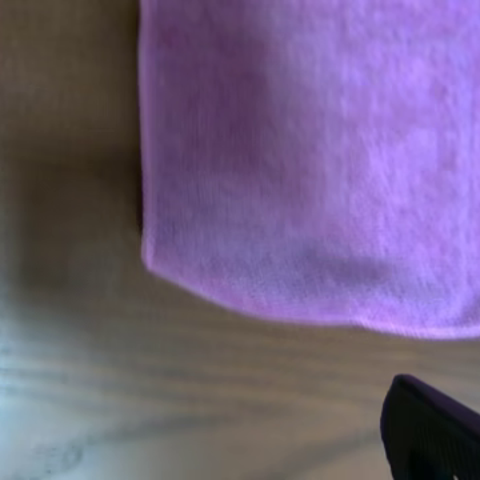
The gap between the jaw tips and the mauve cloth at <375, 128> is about 17 centimeters.
